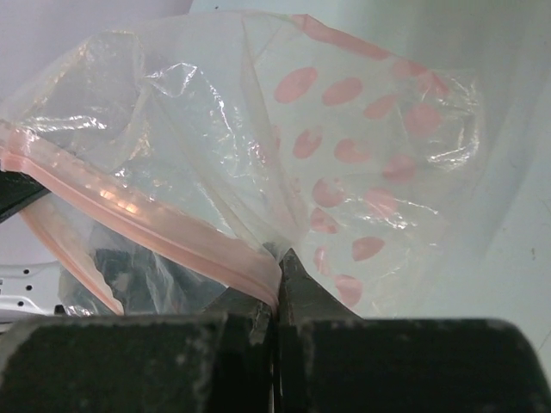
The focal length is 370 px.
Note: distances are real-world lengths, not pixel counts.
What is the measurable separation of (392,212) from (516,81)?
0.479ft

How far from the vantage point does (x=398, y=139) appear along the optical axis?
0.322 metres

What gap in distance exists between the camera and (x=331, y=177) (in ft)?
1.033

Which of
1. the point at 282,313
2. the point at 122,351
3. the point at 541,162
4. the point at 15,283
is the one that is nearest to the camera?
the point at 122,351

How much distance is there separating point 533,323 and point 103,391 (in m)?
0.312

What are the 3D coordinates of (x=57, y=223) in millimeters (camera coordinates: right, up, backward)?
(-125, -10, -211)

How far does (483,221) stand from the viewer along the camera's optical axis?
295mm

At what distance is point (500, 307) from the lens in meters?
0.275

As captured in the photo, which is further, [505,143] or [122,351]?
[505,143]

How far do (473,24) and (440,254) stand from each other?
0.687ft

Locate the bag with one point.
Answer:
(281,155)

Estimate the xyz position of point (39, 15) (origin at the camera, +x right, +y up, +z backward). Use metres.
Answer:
(-0.372, 0.300, -0.581)

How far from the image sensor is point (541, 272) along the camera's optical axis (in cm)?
26.3

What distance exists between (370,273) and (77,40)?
24.43 inches

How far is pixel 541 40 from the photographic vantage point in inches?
11.49

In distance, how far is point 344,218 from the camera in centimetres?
30.9

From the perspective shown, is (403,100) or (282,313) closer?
(282,313)

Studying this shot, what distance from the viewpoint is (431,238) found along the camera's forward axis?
0.314m
